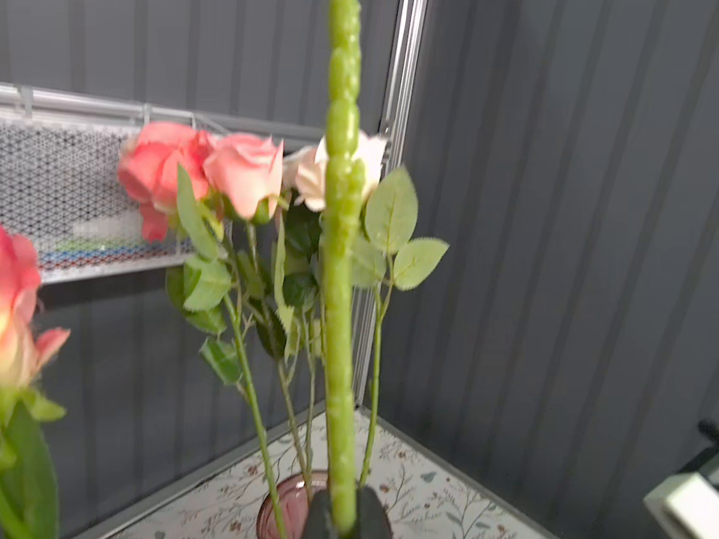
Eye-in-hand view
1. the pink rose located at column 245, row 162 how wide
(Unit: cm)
5.0 centimeters.
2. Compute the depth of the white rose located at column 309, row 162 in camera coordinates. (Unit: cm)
32.0 centimeters.
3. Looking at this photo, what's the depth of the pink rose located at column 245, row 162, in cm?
29.0 centimeters.
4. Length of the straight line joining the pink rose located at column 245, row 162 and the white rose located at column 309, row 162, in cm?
5.1 centimeters.
